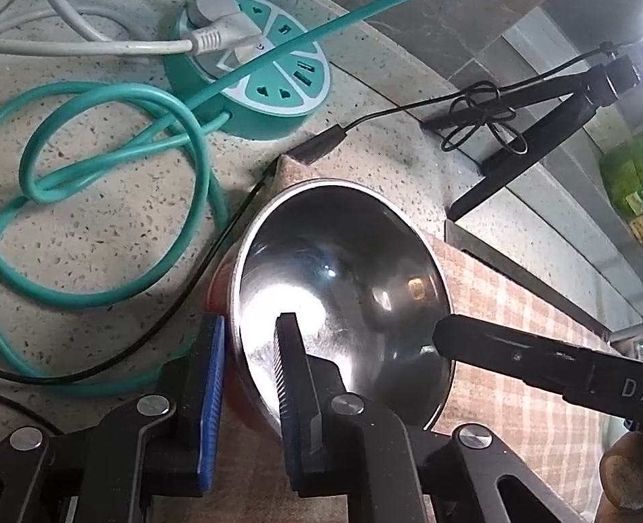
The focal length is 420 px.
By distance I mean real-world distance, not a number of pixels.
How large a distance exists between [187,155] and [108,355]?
12.4 centimetres

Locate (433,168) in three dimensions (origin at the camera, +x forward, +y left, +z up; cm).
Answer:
(36.9, -10.5, 8.2)

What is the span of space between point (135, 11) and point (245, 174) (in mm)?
149

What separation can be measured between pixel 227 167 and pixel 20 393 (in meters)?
0.172

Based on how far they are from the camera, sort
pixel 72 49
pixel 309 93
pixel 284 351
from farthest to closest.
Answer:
pixel 309 93, pixel 72 49, pixel 284 351

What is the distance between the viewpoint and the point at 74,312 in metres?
0.170

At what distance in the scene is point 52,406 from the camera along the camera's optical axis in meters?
0.152

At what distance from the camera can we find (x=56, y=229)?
0.175 meters

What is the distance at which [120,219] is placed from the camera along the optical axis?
196 mm

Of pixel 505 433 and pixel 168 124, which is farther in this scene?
pixel 505 433

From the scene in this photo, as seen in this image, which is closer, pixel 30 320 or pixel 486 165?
pixel 30 320

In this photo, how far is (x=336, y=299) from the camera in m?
0.190

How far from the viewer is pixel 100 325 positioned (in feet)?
0.578

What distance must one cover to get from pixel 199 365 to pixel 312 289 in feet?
0.308

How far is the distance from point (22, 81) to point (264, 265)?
0.180m

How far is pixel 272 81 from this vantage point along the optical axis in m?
0.247

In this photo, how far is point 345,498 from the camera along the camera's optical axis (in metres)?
0.186

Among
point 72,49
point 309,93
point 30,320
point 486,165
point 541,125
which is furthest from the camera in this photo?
point 486,165

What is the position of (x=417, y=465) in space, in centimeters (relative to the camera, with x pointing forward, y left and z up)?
(7.3, -2.0, -4.0)

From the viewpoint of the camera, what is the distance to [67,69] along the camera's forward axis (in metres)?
0.197

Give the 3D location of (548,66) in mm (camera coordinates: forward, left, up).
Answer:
(423, -294, 226)

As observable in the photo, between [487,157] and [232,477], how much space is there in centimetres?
38.4

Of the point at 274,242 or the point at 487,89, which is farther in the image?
the point at 487,89
